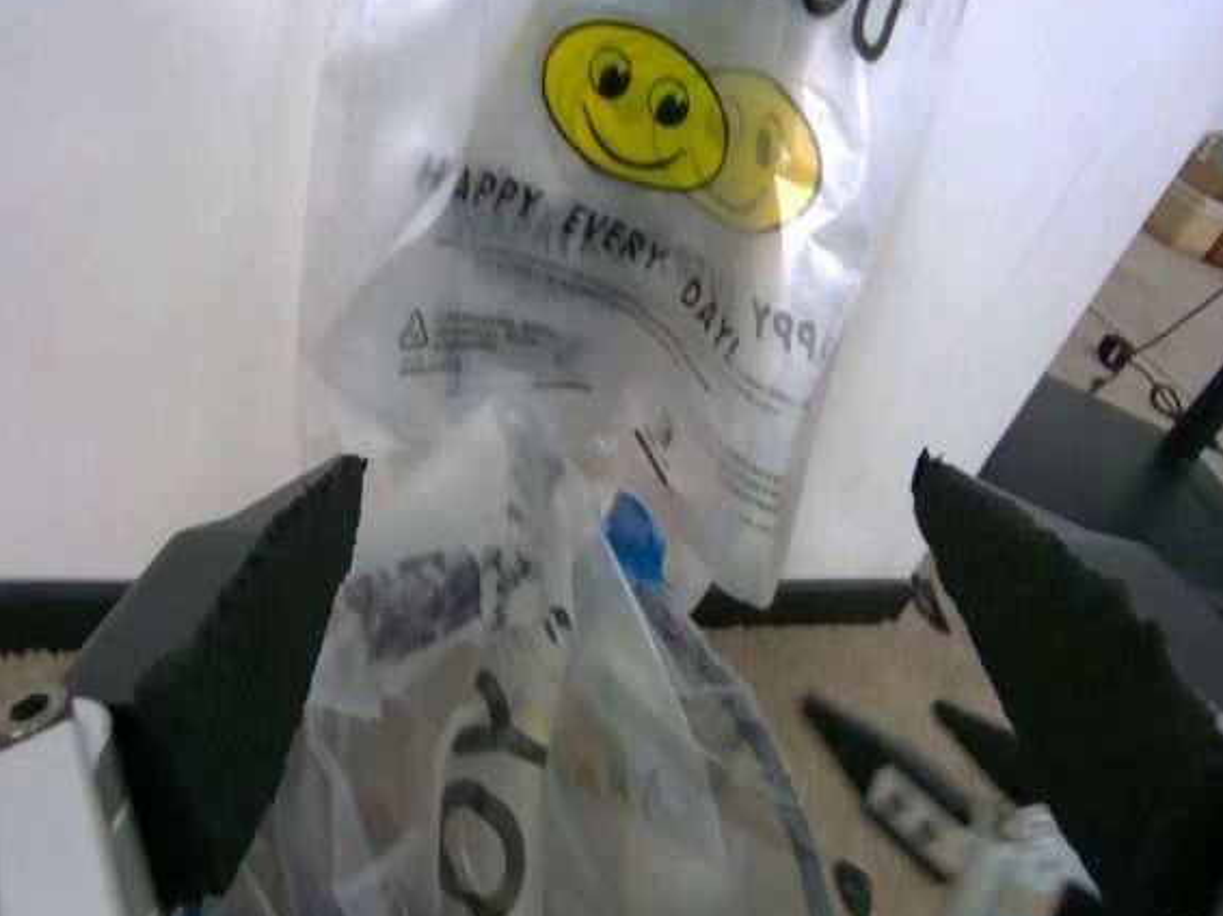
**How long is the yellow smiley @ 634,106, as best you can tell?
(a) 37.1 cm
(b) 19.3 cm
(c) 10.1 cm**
(c)

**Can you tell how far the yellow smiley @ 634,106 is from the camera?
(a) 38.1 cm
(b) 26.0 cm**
(a)

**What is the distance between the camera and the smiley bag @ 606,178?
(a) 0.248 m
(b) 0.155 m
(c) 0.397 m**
(c)

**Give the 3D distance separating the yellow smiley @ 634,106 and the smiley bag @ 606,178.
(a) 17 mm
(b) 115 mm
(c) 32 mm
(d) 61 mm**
(c)

